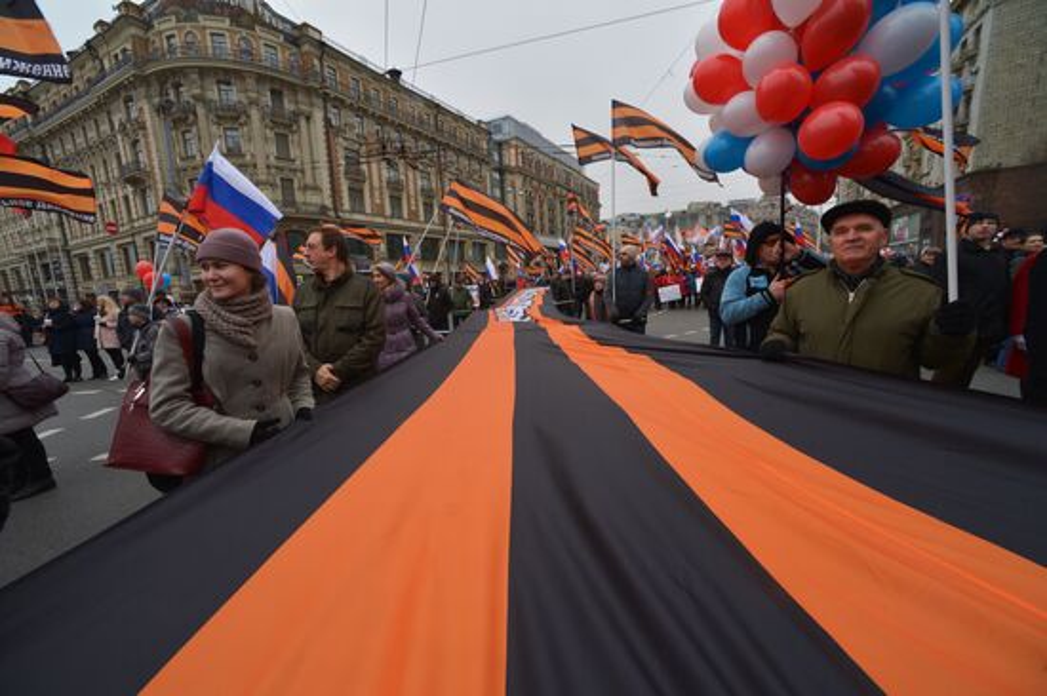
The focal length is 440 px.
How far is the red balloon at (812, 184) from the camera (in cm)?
273.8
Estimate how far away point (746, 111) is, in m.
2.518
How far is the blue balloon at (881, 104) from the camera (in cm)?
239.5
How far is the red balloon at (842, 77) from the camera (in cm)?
219.1
